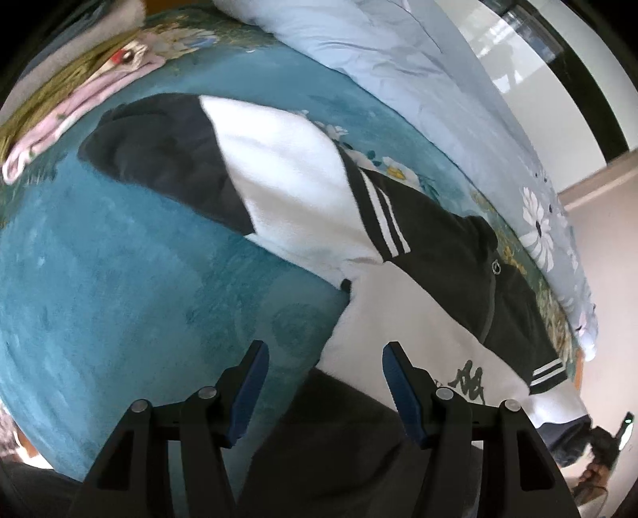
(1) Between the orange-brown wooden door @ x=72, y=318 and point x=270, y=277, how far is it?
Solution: orange-brown wooden door not visible
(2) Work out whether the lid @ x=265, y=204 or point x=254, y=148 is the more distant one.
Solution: not in frame
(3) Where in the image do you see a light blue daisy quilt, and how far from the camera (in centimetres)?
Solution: x=399, y=72, 34.7 cm
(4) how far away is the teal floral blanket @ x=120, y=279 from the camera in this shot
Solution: 14.9 cm
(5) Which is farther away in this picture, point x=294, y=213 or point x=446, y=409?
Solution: point x=294, y=213
